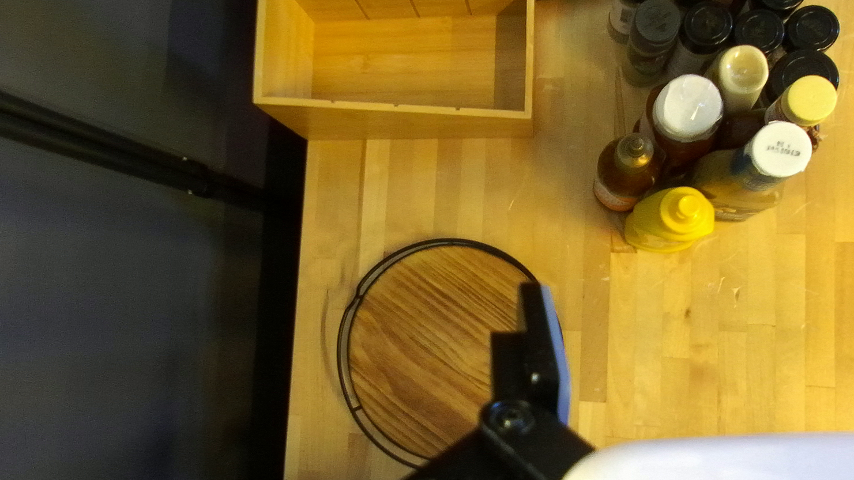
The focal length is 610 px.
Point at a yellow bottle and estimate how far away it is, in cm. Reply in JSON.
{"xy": [670, 218], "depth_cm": 51.7}
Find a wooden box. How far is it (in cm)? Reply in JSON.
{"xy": [394, 54], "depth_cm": 70.1}
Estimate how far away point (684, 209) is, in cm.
51.3
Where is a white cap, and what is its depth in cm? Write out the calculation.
Position in the image: (689, 102)
Edges: (672, 139), (703, 77)
Span in the image = sqrt((703 - 672)^2 + (139 - 77)^2) = 69 px
Actual span: about 5.7 cm
Distance = focal length * actual span / span in the image = 610 * 5.7 / 69 = 50.4 cm
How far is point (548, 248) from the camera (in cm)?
66.7
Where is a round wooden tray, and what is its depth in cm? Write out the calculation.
Position in the image: (436, 298)
Edges: (380, 447), (462, 239)
Span in the image = sqrt((462 - 380)^2 + (447 - 239)^2) = 224 px
Actual span: about 24.1 cm
Distance = focal length * actual span / span in the image = 610 * 24.1 / 224 = 65.6 cm
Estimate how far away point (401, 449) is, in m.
0.647
